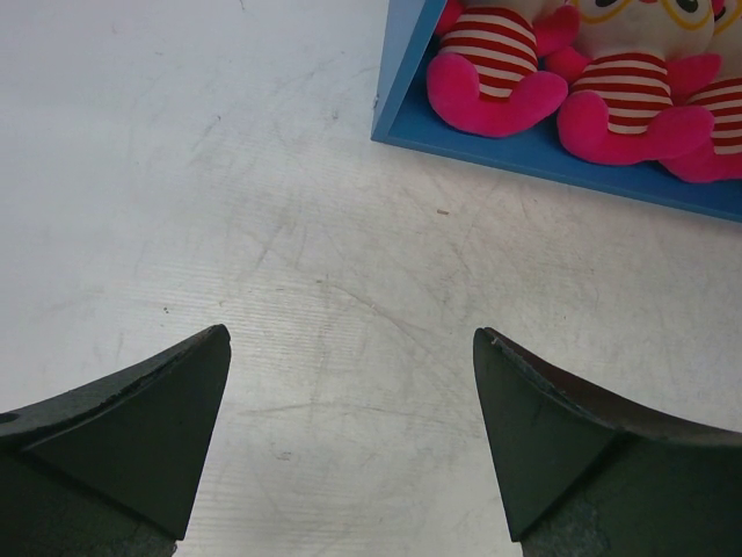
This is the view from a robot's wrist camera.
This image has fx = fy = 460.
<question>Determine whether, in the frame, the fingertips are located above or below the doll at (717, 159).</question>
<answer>Below.</answer>
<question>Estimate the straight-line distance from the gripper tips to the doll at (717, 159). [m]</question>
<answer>0.410 m.</answer>
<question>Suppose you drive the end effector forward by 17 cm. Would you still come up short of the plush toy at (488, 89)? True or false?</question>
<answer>True.</answer>
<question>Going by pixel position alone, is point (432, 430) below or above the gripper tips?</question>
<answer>Below.</answer>
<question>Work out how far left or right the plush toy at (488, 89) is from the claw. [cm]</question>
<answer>Right 9.3 cm.</answer>
